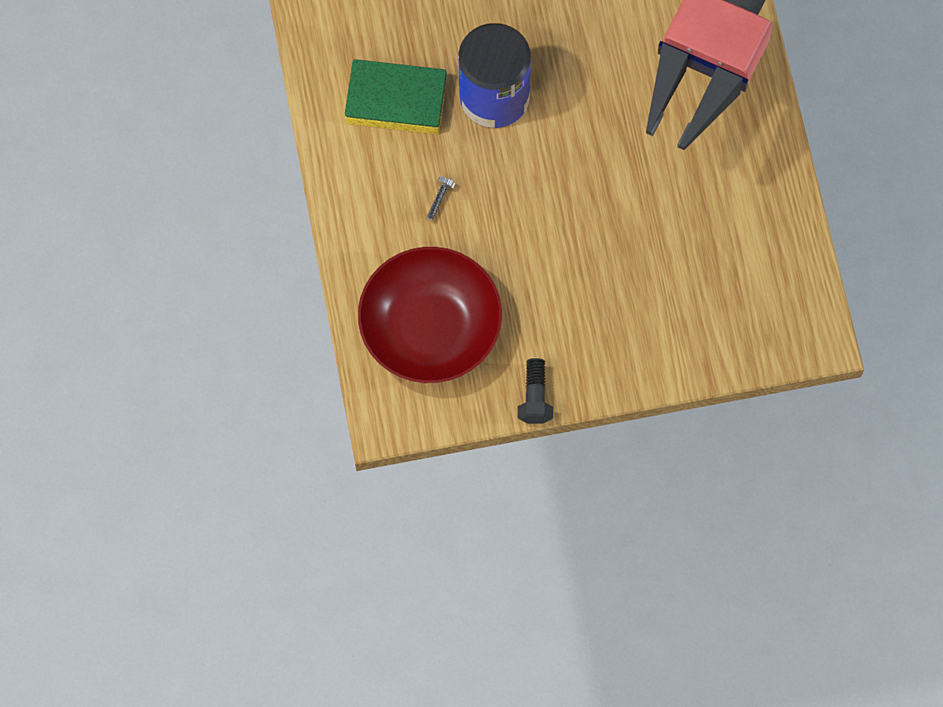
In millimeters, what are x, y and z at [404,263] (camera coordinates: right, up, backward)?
(-69, 92, -2891)

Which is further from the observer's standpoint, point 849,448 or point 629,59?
point 849,448

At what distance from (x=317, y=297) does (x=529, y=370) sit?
3.054 ft

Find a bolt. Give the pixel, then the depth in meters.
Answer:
(443,188), 2.931 meters

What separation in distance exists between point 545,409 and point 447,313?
15.1 centimetres

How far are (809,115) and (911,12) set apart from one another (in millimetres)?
210

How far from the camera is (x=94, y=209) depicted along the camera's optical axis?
3.791 meters

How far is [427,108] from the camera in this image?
2.945 meters

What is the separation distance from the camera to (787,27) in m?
3.865

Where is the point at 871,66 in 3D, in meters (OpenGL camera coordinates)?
(0.546, 0.392, -3.846)

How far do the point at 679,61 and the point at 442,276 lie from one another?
32.9 centimetres

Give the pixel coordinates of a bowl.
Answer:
[430,314]

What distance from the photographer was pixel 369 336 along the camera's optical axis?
2.866m

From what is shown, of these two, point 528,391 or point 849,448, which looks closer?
point 528,391

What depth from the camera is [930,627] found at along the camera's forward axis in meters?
3.605

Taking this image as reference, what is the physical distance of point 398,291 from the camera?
289.9cm

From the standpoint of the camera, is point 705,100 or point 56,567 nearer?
point 705,100

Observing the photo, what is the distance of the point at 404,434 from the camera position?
9.391 feet

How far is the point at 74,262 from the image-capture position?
3.768 metres
